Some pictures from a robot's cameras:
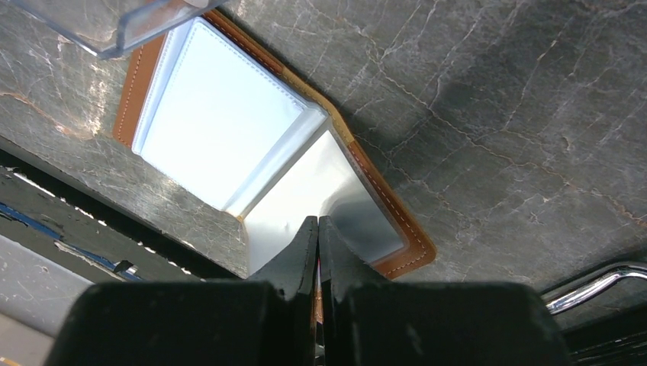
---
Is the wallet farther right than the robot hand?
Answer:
no
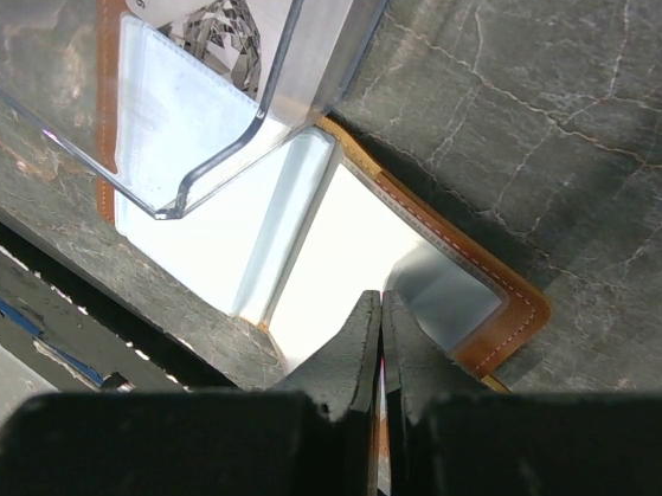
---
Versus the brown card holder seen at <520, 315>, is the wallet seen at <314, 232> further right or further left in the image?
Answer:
left
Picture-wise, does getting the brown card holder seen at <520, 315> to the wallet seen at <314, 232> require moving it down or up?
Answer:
up
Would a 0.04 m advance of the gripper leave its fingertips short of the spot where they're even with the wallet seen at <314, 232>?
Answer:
no
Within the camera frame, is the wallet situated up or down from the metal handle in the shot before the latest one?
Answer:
up
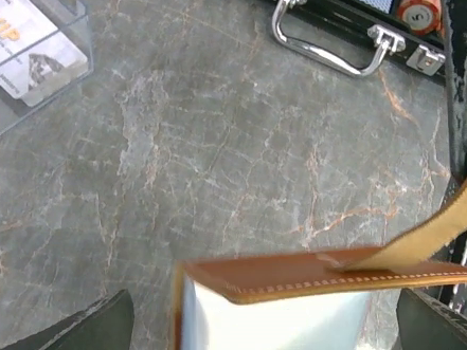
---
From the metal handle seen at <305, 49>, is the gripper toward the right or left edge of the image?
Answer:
left
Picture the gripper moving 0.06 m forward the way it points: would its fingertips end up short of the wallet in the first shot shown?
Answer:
no
